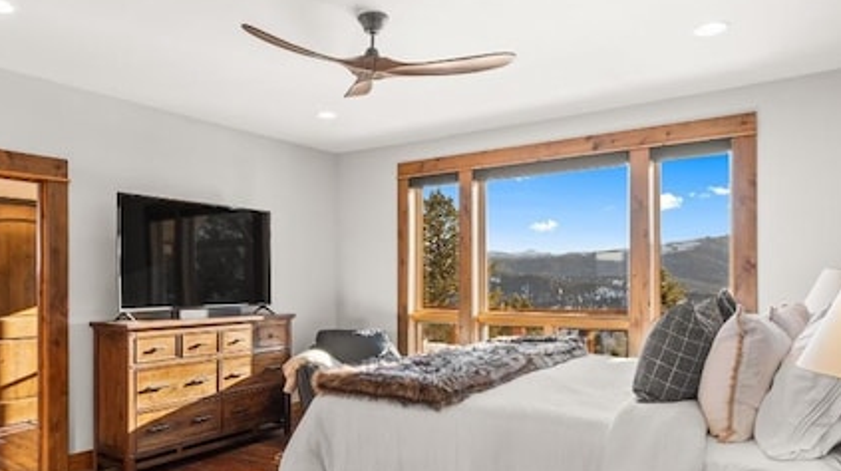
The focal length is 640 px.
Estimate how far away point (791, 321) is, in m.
2.404
